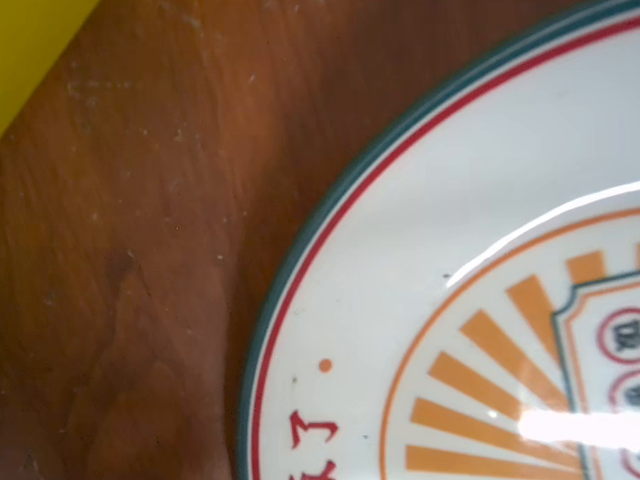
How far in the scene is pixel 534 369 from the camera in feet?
0.38

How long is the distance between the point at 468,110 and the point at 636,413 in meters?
0.07

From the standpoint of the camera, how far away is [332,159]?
13.4 cm

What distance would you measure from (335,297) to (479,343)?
36 millimetres

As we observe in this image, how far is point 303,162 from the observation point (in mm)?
131

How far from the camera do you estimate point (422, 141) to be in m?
0.11

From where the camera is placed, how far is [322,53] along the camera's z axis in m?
0.13

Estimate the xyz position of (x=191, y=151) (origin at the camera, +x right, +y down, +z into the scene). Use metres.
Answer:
(-0.034, -0.021, 0.121)

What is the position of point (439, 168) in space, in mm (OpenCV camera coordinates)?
(25, -13, 108)

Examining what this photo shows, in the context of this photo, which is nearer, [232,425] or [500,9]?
[232,425]

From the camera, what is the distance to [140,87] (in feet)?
0.39

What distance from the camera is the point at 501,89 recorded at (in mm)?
102

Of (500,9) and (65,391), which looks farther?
(500,9)

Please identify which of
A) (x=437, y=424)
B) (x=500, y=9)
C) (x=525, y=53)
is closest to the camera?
(x=525, y=53)

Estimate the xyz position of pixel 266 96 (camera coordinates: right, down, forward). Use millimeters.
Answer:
(-15, -35, 128)

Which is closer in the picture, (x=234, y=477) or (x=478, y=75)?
(x=478, y=75)

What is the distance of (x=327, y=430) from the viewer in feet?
0.39

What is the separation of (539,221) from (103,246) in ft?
0.34

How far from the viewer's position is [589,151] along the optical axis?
0.10m

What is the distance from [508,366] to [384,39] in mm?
88

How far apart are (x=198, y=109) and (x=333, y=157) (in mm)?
38

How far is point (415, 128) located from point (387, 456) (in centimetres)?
7.6

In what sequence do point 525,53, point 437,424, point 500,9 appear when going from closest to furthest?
point 525,53, point 437,424, point 500,9
